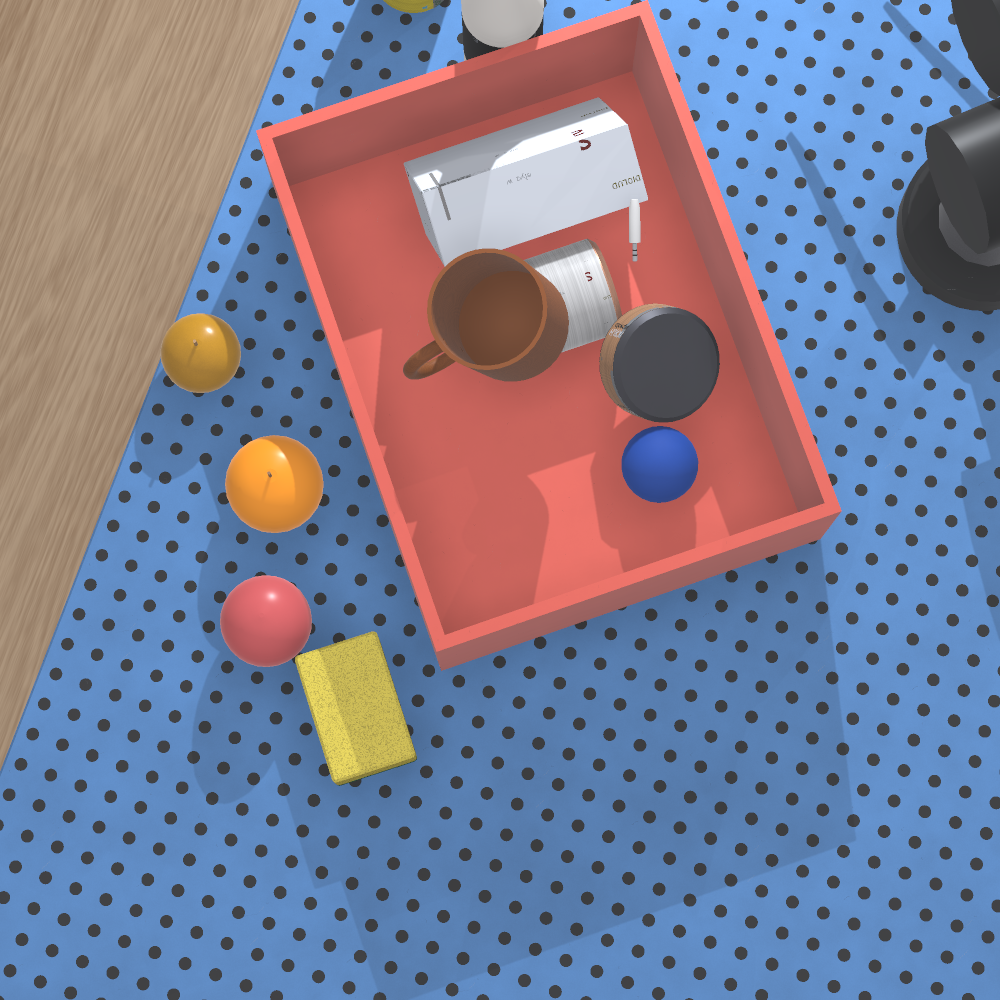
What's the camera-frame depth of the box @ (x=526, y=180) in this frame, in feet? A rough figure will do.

6 feet

